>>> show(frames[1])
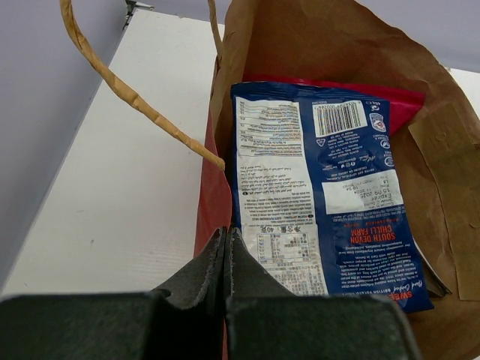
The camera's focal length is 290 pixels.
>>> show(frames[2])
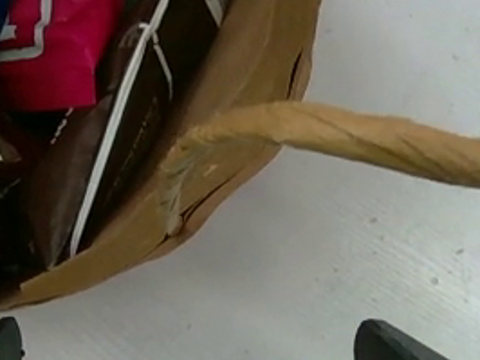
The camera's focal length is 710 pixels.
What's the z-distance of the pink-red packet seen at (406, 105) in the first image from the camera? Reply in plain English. Depth: 0.260 metres.
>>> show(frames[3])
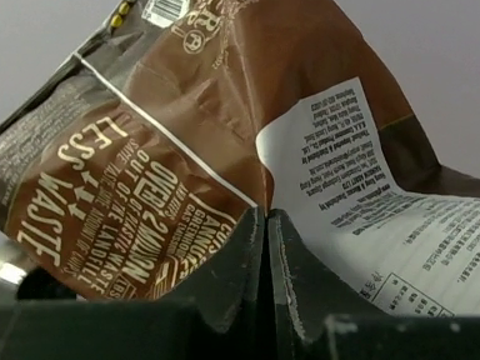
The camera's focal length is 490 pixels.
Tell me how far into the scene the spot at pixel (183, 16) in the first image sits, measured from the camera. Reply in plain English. 0.590 metres.
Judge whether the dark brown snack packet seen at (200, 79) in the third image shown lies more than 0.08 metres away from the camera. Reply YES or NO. YES
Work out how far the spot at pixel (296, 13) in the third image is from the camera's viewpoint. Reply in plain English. Around 0.156 metres.
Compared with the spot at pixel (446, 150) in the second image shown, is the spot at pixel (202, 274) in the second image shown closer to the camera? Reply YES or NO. NO
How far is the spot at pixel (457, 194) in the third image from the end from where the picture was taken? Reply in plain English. The spot at pixel (457, 194) in the third image from the end sits about 0.249 metres away.
